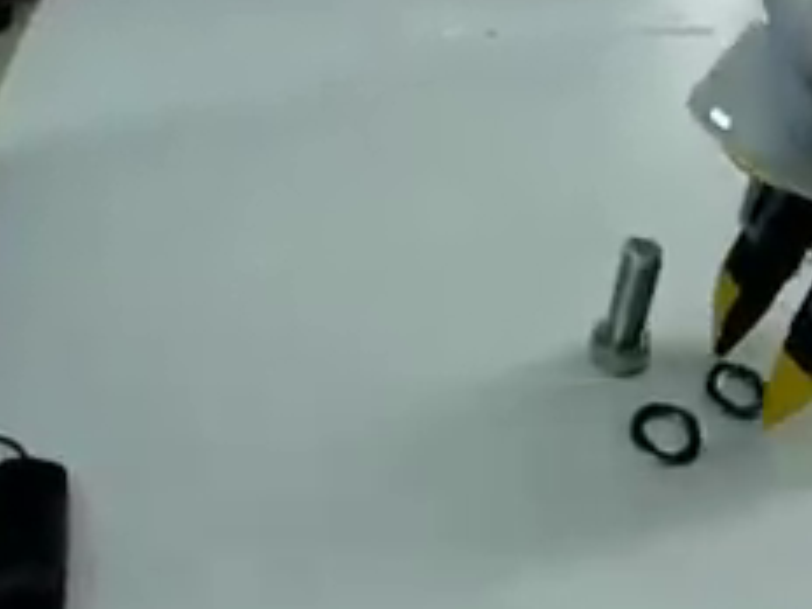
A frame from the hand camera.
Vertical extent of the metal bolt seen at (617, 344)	6.5 cm
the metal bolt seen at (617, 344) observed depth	34.4 cm
